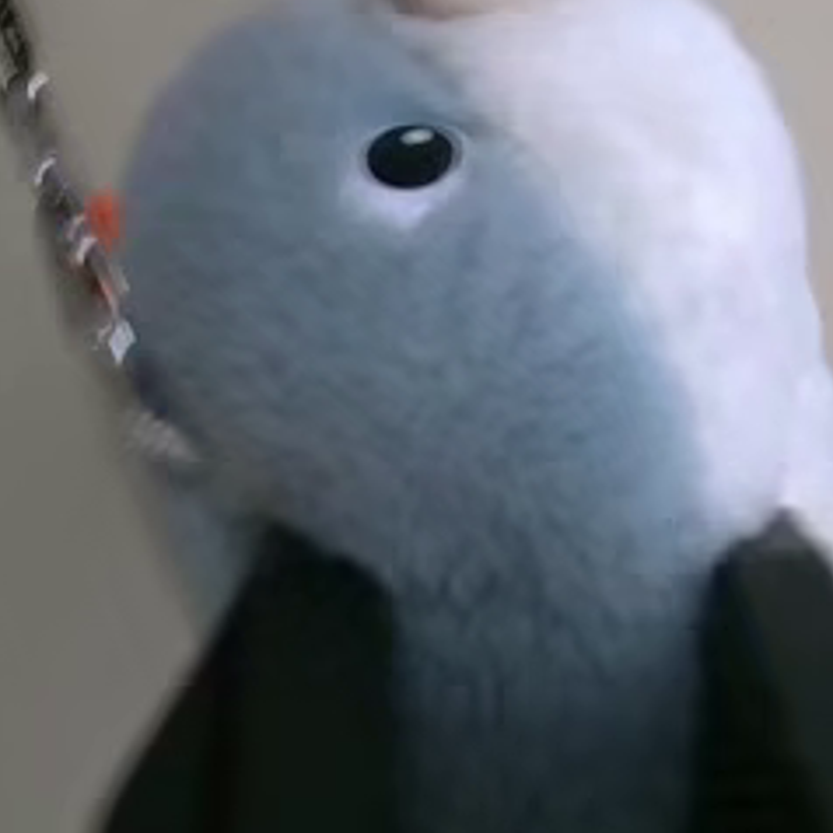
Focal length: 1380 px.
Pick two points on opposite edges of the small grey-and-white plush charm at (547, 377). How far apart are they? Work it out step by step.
Actual span ~ 4.3 cm
Edge pixels: (214, 458), (820, 312)
Span in the image = sqrt((820 - 214)**2 + (458 - 312)**2) = 623 px
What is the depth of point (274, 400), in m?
0.085
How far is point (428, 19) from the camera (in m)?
0.090
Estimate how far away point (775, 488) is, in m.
0.087
